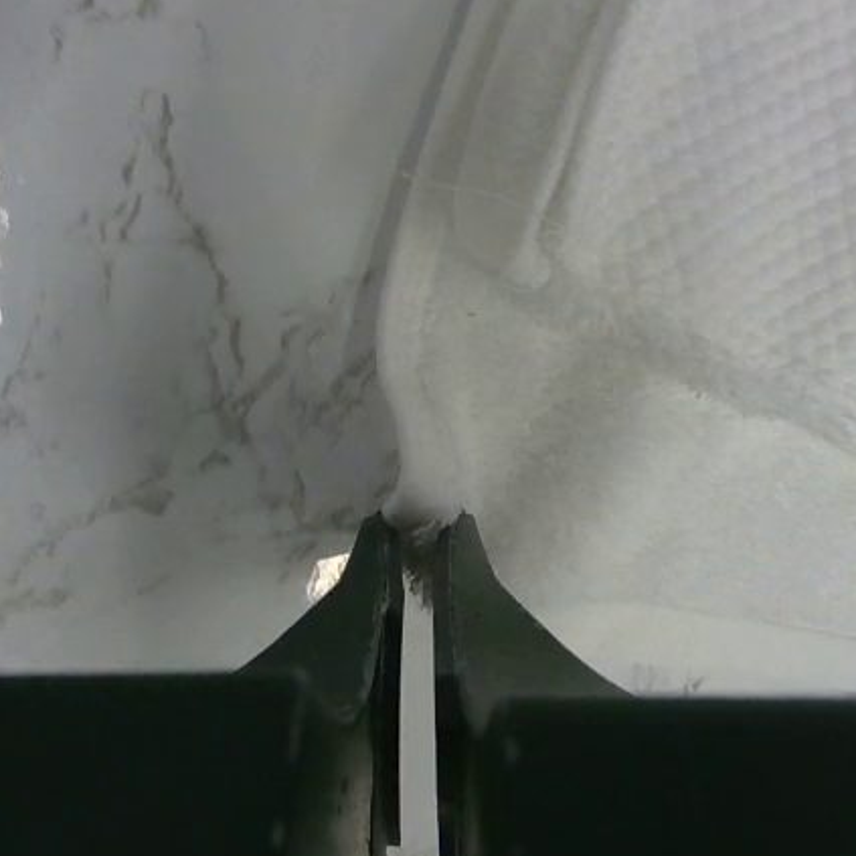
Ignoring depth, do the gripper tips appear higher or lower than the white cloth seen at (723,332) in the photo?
Lower.
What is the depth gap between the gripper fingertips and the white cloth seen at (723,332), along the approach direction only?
Around 1.3 in.
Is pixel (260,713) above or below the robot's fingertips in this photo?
Below.
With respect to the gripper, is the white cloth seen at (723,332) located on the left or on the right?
Right.
